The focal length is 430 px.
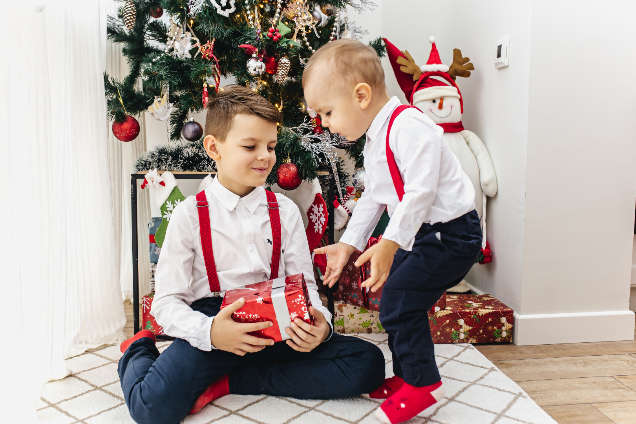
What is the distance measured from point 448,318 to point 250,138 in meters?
0.80

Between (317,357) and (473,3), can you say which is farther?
(473,3)

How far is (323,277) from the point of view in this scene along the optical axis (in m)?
1.01

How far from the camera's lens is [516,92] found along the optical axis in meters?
1.36

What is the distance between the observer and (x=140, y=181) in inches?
54.1

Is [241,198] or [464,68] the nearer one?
[241,198]

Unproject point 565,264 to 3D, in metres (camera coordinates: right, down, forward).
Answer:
(0.76, 0.16, 1.34)

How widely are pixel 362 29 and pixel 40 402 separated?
174 cm

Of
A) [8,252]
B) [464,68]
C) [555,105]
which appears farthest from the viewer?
[464,68]

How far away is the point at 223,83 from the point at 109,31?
0.43 m

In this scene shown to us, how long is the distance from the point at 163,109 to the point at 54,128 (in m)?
0.36

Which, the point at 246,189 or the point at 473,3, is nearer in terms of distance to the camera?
the point at 246,189

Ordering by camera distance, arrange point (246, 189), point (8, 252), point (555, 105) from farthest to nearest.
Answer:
point (555, 105) → point (246, 189) → point (8, 252)

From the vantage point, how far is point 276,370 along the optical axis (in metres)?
0.99

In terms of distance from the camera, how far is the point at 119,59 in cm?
162

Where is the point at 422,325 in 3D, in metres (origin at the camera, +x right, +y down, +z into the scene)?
(0.22, 0.23, 0.89)

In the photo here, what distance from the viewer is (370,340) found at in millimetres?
1337

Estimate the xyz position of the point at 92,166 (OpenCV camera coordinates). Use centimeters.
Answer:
(-67, -13, 129)

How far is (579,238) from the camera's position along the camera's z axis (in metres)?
1.33

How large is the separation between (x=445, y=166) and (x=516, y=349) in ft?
2.36

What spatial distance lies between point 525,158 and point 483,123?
0.33 metres

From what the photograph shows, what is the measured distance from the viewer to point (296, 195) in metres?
1.51

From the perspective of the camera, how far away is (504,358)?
1.22 m
